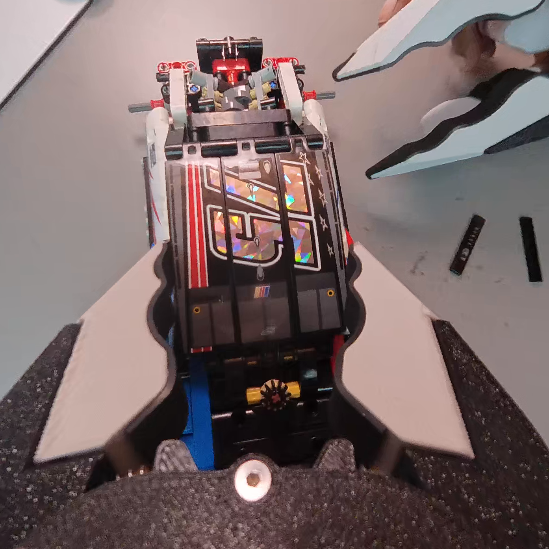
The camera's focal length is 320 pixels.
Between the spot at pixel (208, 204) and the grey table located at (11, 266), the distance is 5 inches.
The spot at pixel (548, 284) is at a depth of 9 inches.
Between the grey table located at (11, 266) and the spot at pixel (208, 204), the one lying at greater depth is the grey table located at (11, 266).
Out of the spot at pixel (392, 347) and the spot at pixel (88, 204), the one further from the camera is the spot at pixel (88, 204).
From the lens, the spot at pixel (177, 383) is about 3 inches away.
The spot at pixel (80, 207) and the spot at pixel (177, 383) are 7 inches apart.
